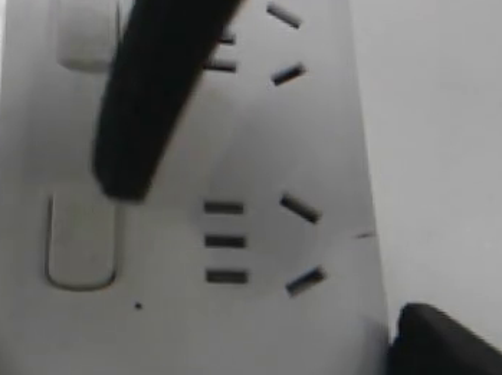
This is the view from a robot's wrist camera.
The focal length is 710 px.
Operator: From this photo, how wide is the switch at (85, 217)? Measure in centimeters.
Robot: 1.1
